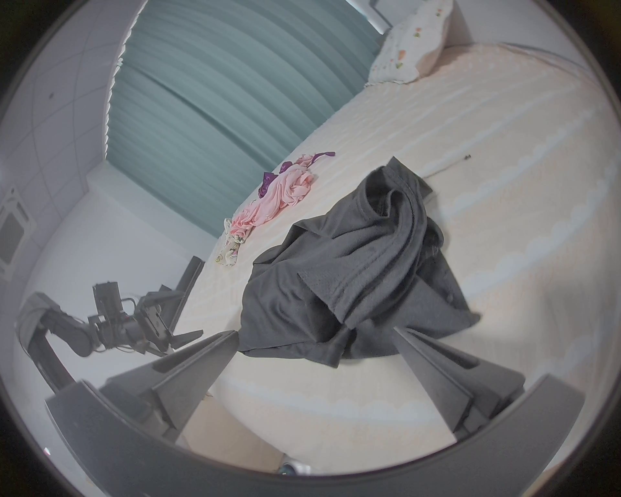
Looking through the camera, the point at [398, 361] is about 99 mm away.
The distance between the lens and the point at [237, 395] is 192 mm.
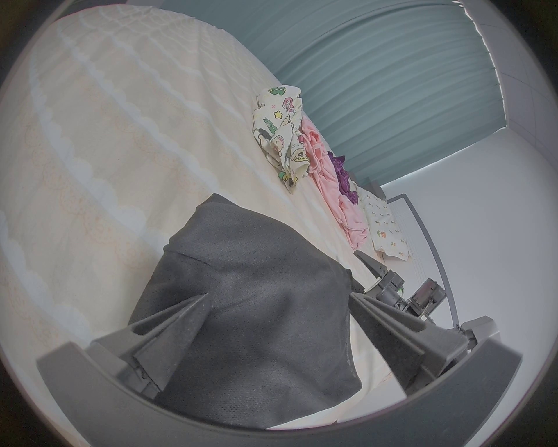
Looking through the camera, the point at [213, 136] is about 163 mm away.
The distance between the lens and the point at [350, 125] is 1211 mm.
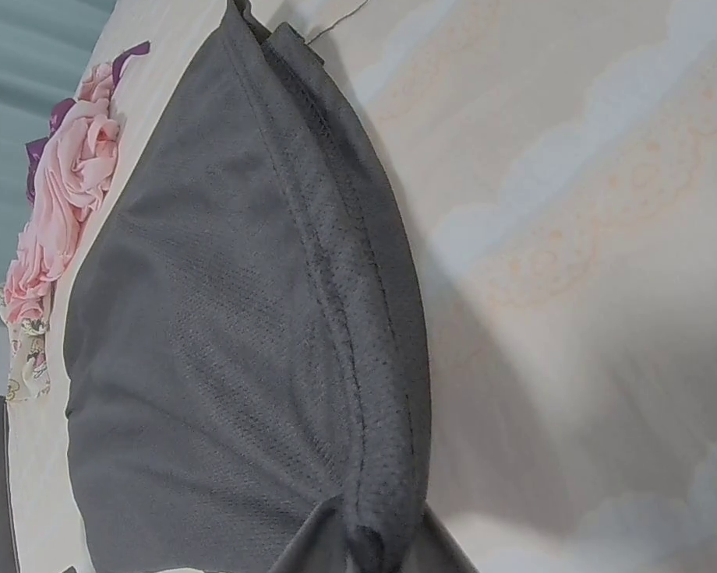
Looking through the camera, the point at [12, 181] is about 1477 mm away.
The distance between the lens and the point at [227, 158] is 155 mm.
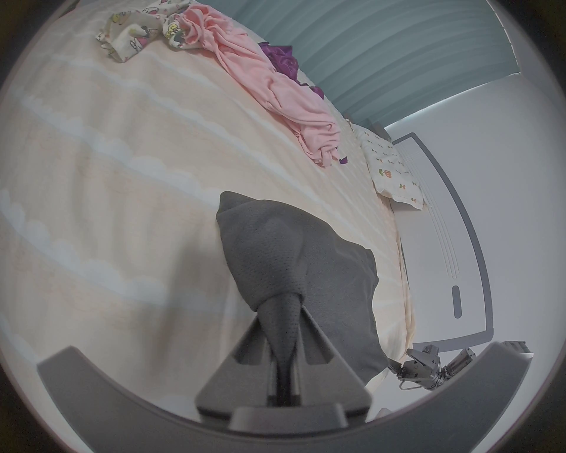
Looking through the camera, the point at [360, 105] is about 1097 mm away.
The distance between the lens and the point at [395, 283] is 503 mm.
